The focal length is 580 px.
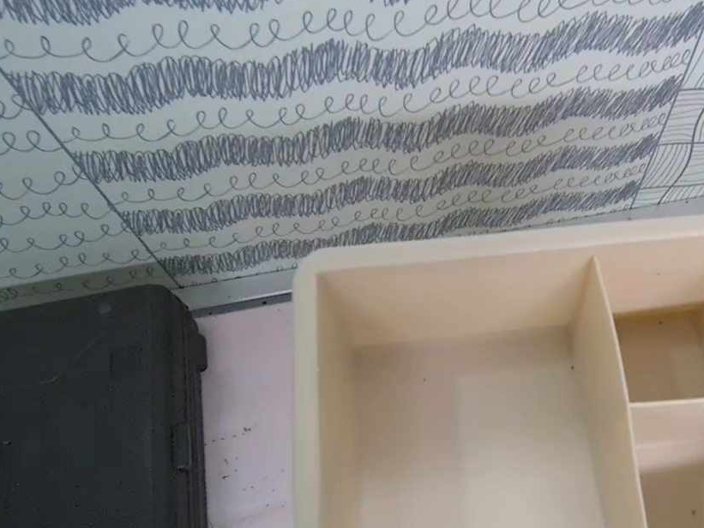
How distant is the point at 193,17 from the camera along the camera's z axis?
0.35m

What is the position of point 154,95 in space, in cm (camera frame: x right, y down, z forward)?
(-10.5, -8.8, 39.4)

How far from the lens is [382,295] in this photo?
189 millimetres

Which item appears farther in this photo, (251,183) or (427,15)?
(251,183)

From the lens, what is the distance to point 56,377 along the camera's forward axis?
434 mm

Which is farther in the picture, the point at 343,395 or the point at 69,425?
the point at 69,425

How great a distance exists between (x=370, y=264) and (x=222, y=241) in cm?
34.4

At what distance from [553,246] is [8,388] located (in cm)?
38.5

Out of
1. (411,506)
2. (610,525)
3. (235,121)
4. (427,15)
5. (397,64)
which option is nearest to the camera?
(610,525)

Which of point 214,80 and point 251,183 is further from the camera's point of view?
point 251,183

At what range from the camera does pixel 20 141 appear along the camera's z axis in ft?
1.37

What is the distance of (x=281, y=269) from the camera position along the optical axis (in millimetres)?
544

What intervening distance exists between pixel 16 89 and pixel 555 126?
1.065 feet

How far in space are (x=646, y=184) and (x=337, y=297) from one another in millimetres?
414

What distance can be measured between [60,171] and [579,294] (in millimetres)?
358

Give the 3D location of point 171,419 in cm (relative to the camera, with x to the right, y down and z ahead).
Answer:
(-10.9, 9.6, 41.3)

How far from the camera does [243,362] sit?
491 mm

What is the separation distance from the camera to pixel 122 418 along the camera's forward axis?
0.41 m

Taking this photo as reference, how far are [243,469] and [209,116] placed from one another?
22.7 cm

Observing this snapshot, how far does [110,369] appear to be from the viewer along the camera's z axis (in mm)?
430

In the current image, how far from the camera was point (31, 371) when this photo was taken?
439mm

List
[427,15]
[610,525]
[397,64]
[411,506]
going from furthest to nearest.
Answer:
1. [397,64]
2. [427,15]
3. [411,506]
4. [610,525]

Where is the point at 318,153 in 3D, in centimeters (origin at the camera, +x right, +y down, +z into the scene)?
(-1.7, -7.0, 43.6)
